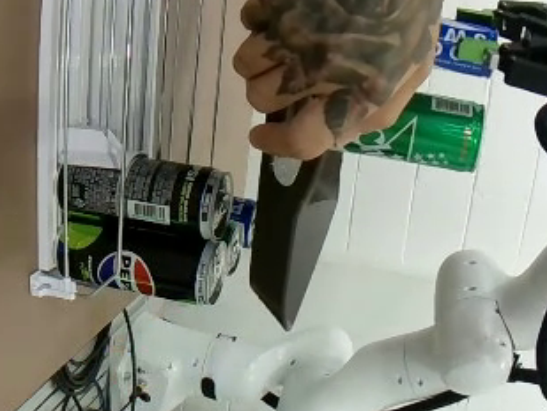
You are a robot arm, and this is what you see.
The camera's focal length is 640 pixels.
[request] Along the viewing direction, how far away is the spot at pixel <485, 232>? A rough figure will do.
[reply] 2.1 metres
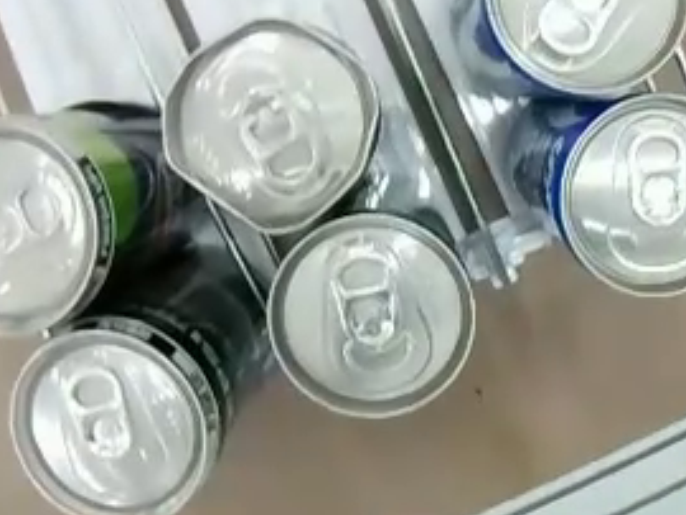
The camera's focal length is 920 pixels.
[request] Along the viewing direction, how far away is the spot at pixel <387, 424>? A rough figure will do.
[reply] 0.4 metres
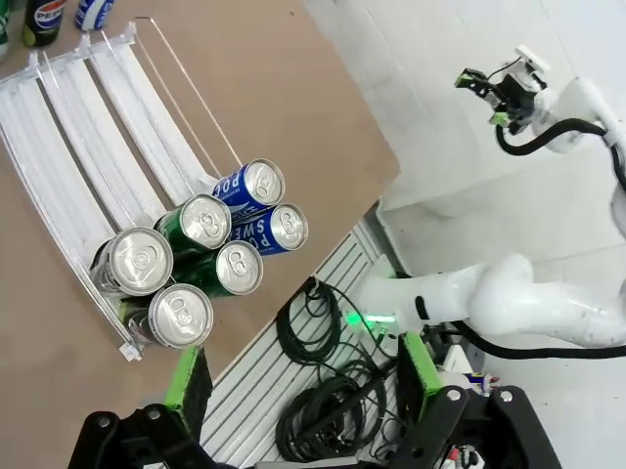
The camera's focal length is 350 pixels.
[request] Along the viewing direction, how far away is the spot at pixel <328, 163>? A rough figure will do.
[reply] 0.7 metres
